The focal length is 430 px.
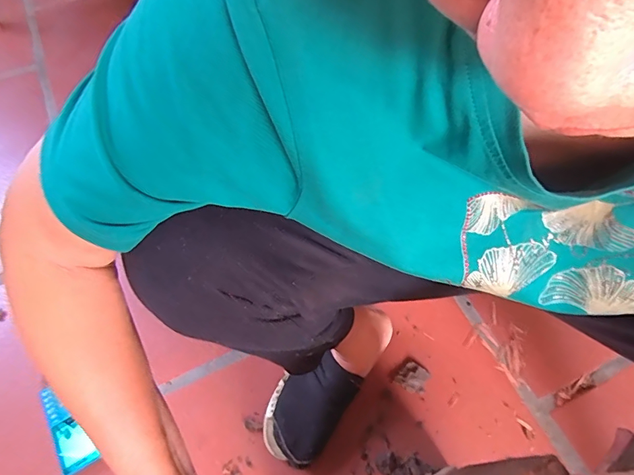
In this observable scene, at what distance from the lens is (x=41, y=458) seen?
57.9 centimetres

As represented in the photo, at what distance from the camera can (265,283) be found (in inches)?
9.53

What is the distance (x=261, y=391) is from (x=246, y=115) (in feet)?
1.661

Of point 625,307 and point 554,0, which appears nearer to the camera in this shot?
point 554,0

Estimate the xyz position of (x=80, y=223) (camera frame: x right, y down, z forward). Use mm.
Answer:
(-118, -7, 213)

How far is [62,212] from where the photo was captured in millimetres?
214

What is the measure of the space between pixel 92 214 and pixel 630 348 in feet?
1.613

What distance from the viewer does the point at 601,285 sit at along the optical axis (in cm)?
28.4

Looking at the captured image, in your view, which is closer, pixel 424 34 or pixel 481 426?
pixel 424 34

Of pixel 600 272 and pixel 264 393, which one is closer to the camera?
pixel 600 272

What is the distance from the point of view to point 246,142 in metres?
0.192

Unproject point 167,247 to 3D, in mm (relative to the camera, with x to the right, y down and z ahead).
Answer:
(-79, 5, 224)

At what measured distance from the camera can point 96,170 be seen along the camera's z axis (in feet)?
0.649

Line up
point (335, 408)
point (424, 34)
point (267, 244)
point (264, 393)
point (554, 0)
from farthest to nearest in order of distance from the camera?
point (264, 393)
point (335, 408)
point (267, 244)
point (424, 34)
point (554, 0)

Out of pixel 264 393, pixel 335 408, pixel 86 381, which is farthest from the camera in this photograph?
pixel 264 393

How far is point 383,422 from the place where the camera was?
57.2 centimetres

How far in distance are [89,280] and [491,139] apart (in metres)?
0.259

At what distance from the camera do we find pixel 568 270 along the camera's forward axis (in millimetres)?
291

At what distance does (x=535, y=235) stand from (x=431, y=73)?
5.95 inches

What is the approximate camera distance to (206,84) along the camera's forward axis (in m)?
0.173

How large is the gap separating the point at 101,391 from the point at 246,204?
0.546 ft

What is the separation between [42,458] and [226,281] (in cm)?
55.0

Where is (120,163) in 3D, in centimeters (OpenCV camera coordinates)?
(-8.9, -3.4, 19.3)
